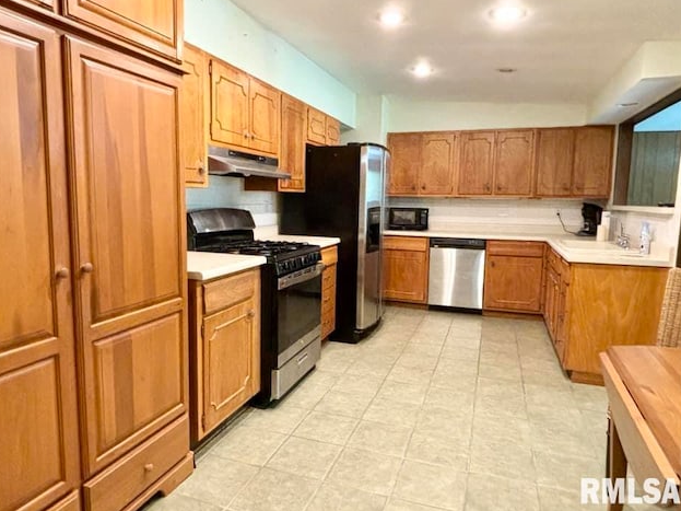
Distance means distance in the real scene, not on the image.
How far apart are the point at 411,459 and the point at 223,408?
0.98 metres

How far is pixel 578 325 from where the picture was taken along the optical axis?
3.11m

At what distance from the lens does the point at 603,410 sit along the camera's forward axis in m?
2.71

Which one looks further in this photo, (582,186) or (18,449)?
(582,186)

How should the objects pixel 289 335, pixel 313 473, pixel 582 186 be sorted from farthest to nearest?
pixel 582 186 → pixel 289 335 → pixel 313 473

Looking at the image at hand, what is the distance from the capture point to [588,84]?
4.02 m

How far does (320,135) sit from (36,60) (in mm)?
2978

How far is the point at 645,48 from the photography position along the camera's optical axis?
289 cm

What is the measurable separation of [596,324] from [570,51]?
195 cm

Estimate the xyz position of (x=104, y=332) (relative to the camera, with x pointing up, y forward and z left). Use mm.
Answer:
(-265, 1539, 817)

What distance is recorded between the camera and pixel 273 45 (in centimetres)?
324

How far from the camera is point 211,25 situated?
101 inches

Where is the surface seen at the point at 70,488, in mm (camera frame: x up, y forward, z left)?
(-766, 1467, 888)

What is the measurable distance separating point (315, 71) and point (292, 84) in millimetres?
482

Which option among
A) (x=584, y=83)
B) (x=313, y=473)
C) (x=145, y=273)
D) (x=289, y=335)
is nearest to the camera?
(x=145, y=273)

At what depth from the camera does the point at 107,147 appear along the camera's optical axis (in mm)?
1507

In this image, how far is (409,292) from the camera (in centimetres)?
509

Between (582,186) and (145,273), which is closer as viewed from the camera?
(145,273)

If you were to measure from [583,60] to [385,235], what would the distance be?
253 centimetres

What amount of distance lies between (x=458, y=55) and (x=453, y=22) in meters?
0.66

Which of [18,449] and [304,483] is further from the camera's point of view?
[304,483]

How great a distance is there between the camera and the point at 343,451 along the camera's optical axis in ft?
7.34

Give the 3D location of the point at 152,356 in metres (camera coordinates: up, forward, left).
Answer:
(-0.40, 1.78, 0.75)
